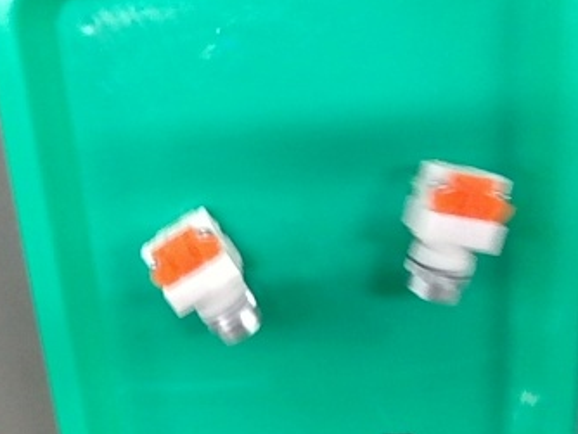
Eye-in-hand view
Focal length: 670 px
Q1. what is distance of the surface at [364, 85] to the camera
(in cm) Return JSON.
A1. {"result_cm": 32}

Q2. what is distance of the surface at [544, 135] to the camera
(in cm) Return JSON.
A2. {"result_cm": 32}

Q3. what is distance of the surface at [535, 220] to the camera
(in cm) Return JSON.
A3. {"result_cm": 33}

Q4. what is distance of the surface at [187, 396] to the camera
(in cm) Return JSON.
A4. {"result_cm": 36}

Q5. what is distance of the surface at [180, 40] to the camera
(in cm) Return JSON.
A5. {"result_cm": 31}

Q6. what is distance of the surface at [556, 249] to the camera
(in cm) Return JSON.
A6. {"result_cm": 33}

